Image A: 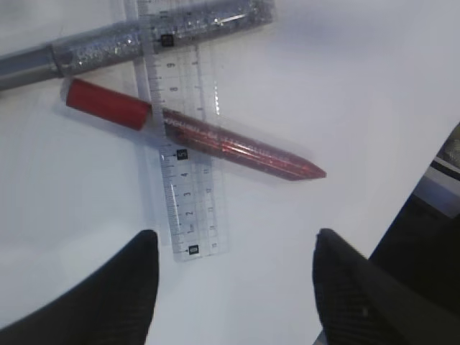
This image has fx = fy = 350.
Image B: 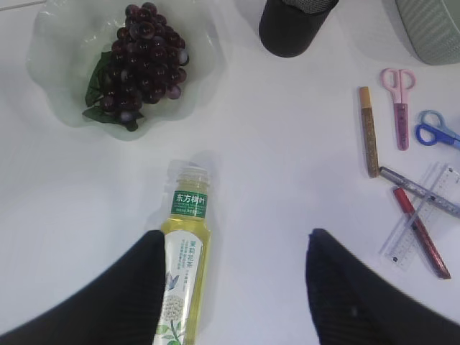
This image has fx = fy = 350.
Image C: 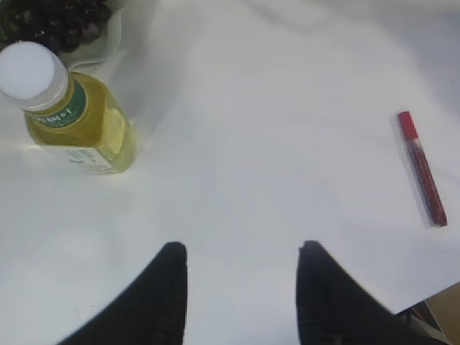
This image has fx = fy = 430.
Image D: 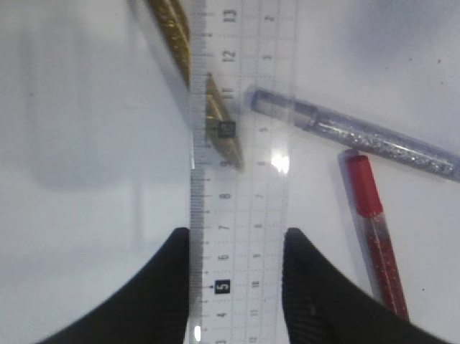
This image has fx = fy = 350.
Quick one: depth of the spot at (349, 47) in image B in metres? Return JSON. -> {"answer_m": 0.524}
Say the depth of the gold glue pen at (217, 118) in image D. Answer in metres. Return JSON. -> {"answer_m": 0.108}
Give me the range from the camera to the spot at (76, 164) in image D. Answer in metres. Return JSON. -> {"answer_m": 0.184}
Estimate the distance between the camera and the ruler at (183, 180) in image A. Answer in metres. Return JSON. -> {"answer_m": 0.179}
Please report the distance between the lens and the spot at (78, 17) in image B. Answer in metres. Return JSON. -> {"answer_m": 0.454}
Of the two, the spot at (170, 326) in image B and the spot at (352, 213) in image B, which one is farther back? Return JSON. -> {"answer": "spot at (352, 213) in image B"}
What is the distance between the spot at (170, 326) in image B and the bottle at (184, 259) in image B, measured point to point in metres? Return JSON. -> {"answer_m": 0.067}
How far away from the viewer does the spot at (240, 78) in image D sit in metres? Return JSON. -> {"answer_m": 0.108}
